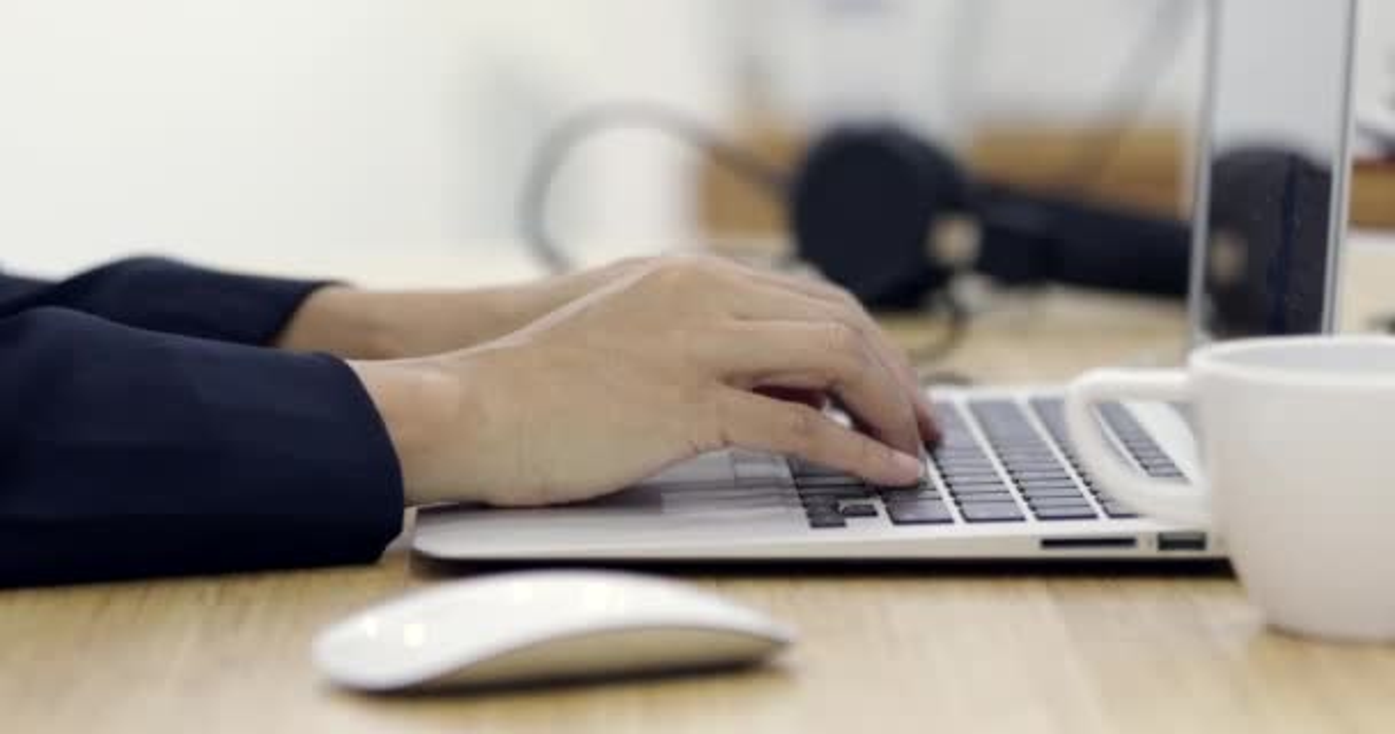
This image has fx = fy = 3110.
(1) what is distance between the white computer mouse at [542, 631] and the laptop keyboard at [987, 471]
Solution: ~20.2 centimeters
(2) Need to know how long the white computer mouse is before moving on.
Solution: ~11.2 centimeters
